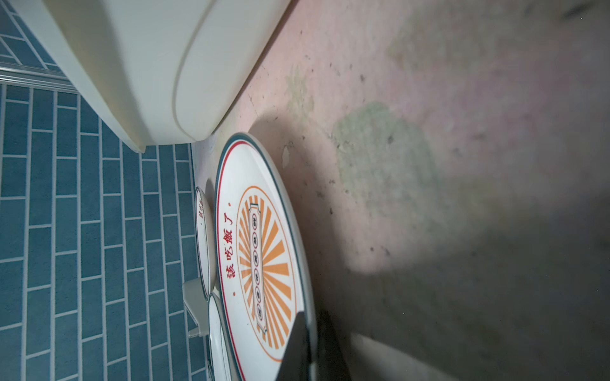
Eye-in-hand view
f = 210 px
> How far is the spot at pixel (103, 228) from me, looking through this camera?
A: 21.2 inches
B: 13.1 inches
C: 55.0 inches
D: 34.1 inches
A: 21.2 inches
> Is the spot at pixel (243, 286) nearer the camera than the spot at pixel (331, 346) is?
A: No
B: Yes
A: No
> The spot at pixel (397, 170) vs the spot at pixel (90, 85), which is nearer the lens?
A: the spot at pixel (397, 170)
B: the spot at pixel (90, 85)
A: the spot at pixel (397, 170)
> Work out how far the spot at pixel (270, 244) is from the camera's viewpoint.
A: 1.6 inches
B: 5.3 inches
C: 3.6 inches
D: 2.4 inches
B: 5.3 inches
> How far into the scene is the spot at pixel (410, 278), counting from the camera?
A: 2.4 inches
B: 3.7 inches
A: 2.4 inches
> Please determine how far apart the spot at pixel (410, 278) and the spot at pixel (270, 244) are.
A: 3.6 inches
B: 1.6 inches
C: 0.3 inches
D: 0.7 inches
A: 3.6 inches
